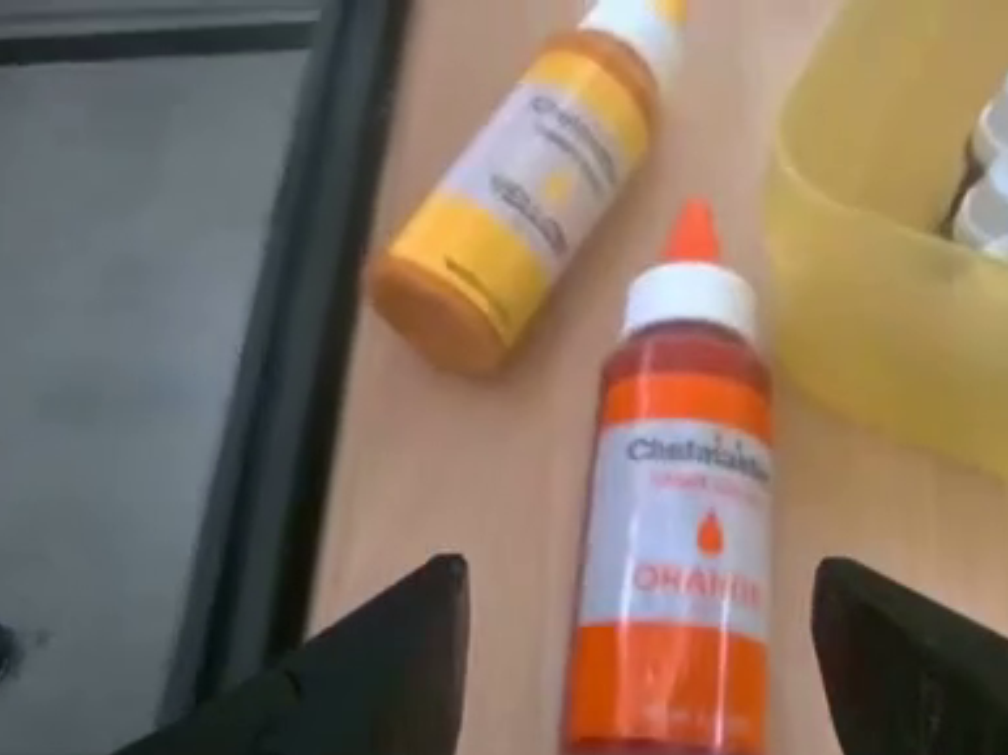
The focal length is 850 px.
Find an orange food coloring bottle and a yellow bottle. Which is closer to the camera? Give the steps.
Orange food coloring bottle: at (690, 534), depth ≈ 13.9 cm
Yellow bottle: at (518, 181), depth ≈ 18.1 cm
Compare the depths: 13.9 < 18.1
Closer: orange food coloring bottle
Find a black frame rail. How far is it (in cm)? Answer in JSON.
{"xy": [325, 236], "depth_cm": 21.9}
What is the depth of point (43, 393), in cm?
124.8
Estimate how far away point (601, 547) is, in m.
0.14
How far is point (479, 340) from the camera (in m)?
0.18
